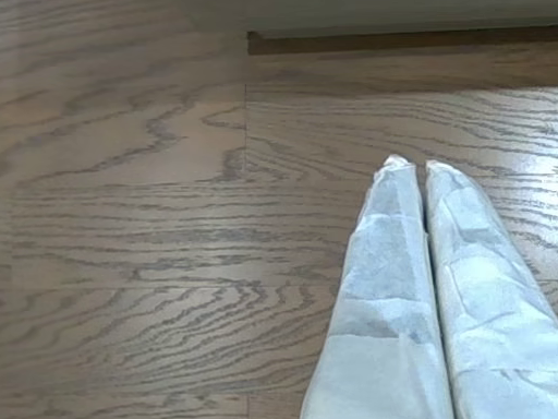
What's the distance to the surface at column 22, row 297 from the camera position? I need it in cm. A rough figure will do. Answer in a sentence. Answer: The surface at column 22, row 297 appears at a camera distance of 93cm.
What's the distance to the surface at column 326, row 11 from the camera position? I need it in cm. A rough figure will do. Answer in a sentence. Answer: The surface at column 326, row 11 appears at a camera distance of 77cm.
What's the distance to the surface at column 233, row 318 from the camera position? I need it in cm. A rough figure will do. Answer in a sentence. Answer: The surface at column 233, row 318 appears at a camera distance of 88cm.
What's the distance to the surface at column 337, row 162 from the camera position? I need it in cm. A rough figure will do. Answer in a sentence. Answer: The surface at column 337, row 162 appears at a camera distance of 88cm.
